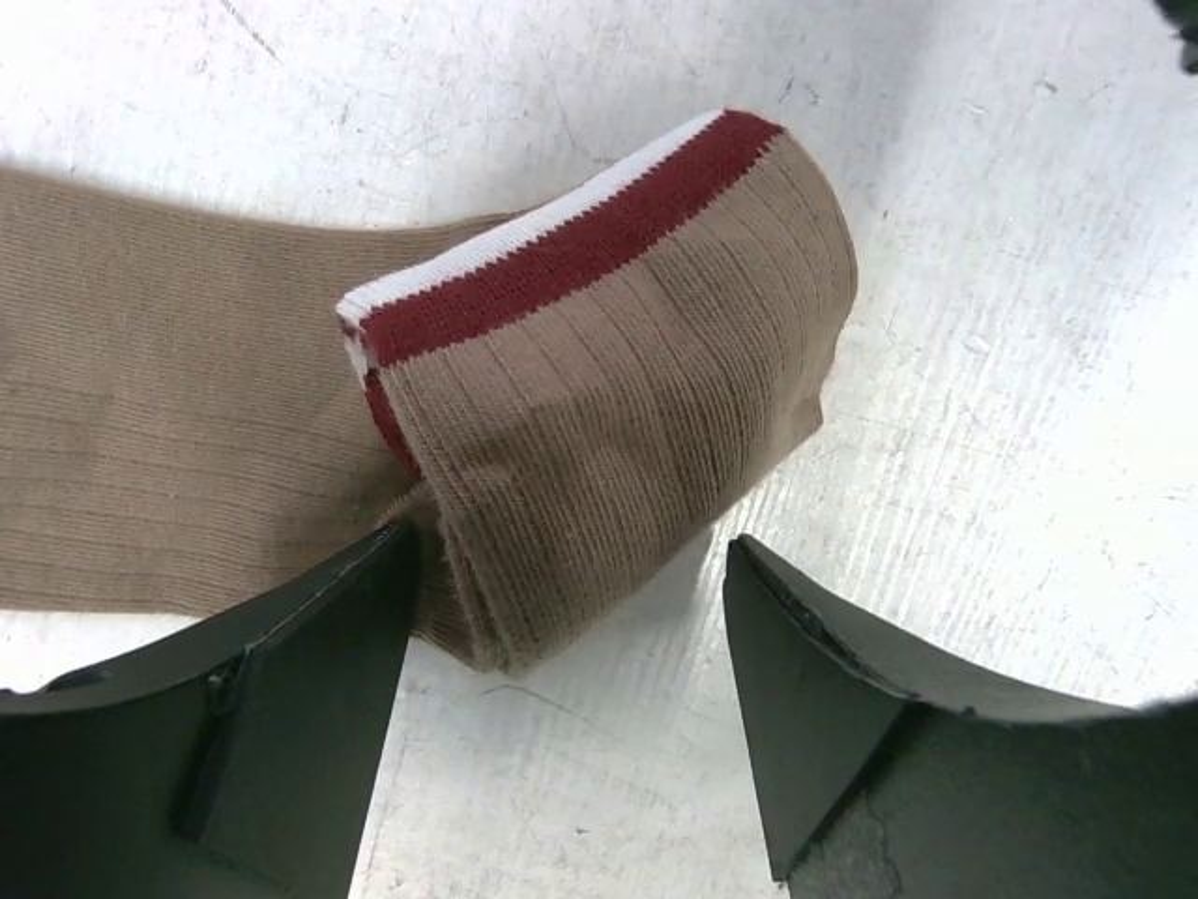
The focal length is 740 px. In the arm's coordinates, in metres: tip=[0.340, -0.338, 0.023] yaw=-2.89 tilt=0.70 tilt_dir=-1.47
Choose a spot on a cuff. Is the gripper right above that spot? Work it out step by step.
Cuff: pixel (562, 244)
Spot straight below the gripper: (570, 542)
Error right in the image ≈ -0.004 m
Error up in the image ≈ 0.055 m
Image right, in the arm's axes = (cos(yaw), sin(yaw)) = (cos(-2.89), sin(-2.89)) = (-0.969, -0.249)
Image up, in the arm's axes = (-sin(yaw), cos(yaw)) = (0.249, -0.969)
Move = error right · image right + error up · image up = -0.004 · (-0.969, -0.249) + 0.055 · (0.249, -0.969) = (0.018, -0.052) m
Target = tip + move = (0.340, -0.338) + (0.018, -0.052) = (0.358, -0.390) m
Distance to move = √(0.018² + (-0.052)²) = 0.055 m
Lined up (within 0.02 m)? 0.055 ≥ 0.02, so no
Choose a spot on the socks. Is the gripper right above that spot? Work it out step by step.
Socks: pixel (618, 375)
Spot straight below the gripper: (570, 542)
Error right in the image ≈ 0.002 m
Error up in the image ≈ 0.038 m
Image right, in the arm's axes = (cos(yaw), sin(yaw)) = (cos(-2.89), sin(-2.89)) = (-0.969, -0.249)
Image up, in the arm's axes = (-sin(yaw), cos(yaw)) = (0.249, -0.969)
Move = error right · image right + error up · image up = 0.002 · (-0.969, -0.249) + 0.038 · (0.249, -0.969) = (0.008, -0.037) m
Target = tip + move = (0.340, -0.338) + (0.008, -0.037) = (0.348, -0.375) m
Distance to move = √(0.008² + (-0.037)²) = 0.038 m
Lined up (within 0.02 m)? 0.038 ≥ 0.02, so no
